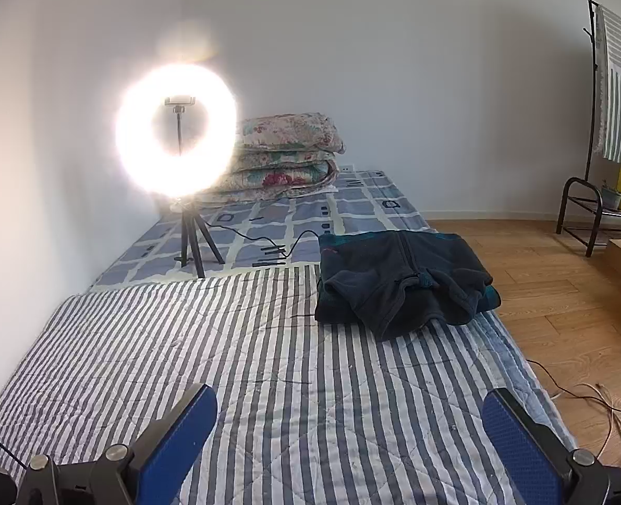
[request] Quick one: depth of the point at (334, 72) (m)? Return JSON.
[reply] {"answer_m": 1.50}
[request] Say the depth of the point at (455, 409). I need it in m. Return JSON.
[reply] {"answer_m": 0.34}
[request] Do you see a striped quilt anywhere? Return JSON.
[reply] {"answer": true}
